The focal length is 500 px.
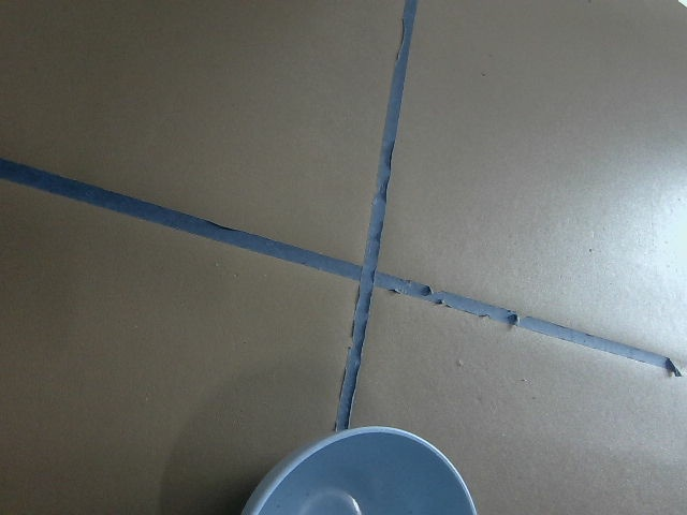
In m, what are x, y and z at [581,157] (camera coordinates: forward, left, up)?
(0.427, -0.203, 0.088)

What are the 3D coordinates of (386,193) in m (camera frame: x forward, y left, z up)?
(0.336, -0.029, 0.045)

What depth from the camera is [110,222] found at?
0.853ft

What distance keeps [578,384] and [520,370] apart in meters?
0.06

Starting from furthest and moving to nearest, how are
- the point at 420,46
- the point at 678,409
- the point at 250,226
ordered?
the point at 678,409 > the point at 420,46 > the point at 250,226

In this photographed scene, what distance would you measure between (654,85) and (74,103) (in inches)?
20.21

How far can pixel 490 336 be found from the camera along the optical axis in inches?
13.99

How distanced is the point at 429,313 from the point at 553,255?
128 mm

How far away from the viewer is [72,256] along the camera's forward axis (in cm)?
25.0

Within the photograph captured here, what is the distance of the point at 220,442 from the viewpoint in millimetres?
266

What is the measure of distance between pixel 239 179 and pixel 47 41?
0.395ft

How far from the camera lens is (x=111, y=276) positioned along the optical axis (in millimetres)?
256

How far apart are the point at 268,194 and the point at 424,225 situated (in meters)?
0.11

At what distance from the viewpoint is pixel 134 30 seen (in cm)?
28.1

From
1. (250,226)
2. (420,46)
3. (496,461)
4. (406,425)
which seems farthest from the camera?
(420,46)

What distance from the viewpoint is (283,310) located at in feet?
0.96

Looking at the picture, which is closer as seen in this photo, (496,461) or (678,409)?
(496,461)

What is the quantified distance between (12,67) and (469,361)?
31.9 centimetres

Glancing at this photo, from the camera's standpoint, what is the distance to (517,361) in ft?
1.19

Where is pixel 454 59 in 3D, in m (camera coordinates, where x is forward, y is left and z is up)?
(0.382, -0.084, 0.154)

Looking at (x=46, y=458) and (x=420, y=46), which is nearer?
(x=46, y=458)

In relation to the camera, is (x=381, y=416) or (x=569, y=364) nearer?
(x=381, y=416)

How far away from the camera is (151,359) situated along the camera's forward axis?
258mm
